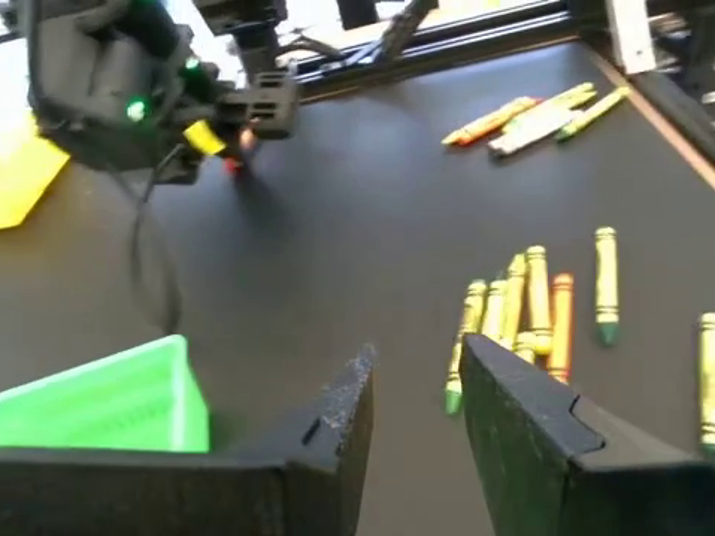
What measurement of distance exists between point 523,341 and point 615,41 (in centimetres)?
35.6

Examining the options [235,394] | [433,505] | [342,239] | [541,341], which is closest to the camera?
[433,505]

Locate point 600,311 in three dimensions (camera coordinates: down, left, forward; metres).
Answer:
(0.025, -0.139, 0.274)

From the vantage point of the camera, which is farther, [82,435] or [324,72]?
[324,72]

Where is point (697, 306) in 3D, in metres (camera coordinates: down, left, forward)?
(0.022, -0.194, 0.272)

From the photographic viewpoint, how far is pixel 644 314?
0.28m

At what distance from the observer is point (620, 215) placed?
33.2 centimetres

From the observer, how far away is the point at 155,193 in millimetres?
487

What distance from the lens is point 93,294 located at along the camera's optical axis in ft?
1.31

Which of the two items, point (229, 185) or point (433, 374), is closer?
point (433, 374)

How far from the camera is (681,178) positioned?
13.54 inches

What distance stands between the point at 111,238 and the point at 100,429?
0.22 metres

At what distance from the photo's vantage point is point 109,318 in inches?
14.69

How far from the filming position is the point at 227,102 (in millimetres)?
380

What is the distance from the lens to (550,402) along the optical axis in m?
0.07

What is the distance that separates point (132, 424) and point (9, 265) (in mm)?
274

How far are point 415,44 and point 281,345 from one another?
1.317 feet

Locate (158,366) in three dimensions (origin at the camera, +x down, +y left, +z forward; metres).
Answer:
(0.054, 0.109, 0.266)

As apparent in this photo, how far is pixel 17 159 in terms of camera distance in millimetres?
508

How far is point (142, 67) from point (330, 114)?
0.837ft

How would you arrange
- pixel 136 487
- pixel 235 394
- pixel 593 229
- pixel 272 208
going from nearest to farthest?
1. pixel 136 487
2. pixel 235 394
3. pixel 593 229
4. pixel 272 208

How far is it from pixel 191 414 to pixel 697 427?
0.823 feet

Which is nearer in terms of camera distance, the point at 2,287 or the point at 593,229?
the point at 593,229
